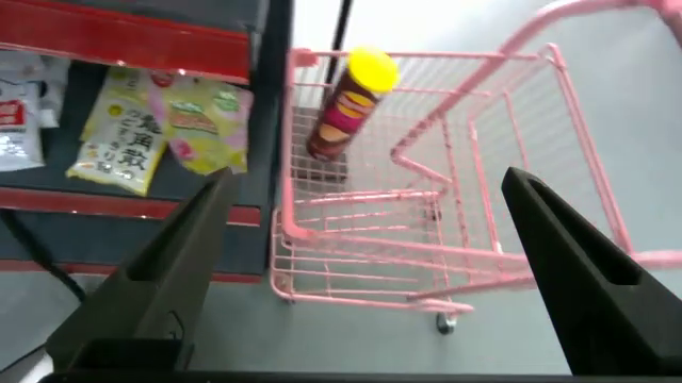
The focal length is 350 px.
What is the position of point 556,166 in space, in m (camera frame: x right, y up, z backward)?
(0.963, 0.117, -1.579)

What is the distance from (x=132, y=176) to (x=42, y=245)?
1.772ft

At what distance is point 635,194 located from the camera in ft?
5.40

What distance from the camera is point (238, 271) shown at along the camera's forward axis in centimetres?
98.7

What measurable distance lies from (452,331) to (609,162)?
1211 mm

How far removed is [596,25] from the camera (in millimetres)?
2075

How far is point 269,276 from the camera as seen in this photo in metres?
1.08

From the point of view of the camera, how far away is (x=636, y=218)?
159.5 cm

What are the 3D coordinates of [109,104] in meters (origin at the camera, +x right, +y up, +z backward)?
(-0.422, 0.160, -0.641)

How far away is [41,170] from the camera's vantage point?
0.60 metres

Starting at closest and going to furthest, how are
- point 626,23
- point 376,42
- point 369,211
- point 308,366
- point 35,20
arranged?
1. point 35,20
2. point 308,366
3. point 369,211
4. point 376,42
5. point 626,23

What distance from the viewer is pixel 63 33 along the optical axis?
10.45 inches

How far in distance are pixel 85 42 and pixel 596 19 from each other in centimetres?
263.7

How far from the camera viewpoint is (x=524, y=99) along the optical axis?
66.33 inches

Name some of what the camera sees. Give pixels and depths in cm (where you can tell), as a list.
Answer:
- yellow lid (373, 69): 44.5 cm
- pink wire cart (448, 222)

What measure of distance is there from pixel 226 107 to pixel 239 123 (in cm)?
2.9

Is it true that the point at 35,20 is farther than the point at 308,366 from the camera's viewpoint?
No

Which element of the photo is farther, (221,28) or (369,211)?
(369,211)
